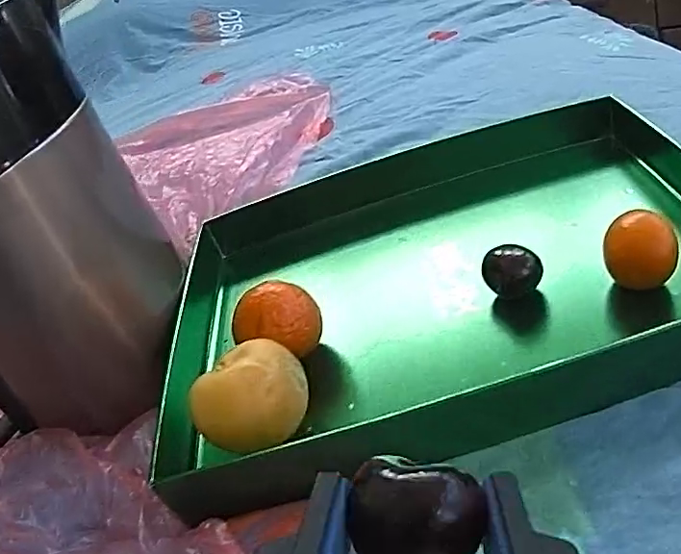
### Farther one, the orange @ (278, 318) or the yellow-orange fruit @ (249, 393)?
Farther: the orange

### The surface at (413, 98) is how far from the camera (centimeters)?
That's 54.8 cm.

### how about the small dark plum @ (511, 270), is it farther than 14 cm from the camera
yes

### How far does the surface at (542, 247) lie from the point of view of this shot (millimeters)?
Looks like 312 mm.

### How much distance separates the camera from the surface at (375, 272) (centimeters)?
Depth: 34.3 cm.

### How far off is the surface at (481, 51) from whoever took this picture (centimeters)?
63.5 cm, roughly.

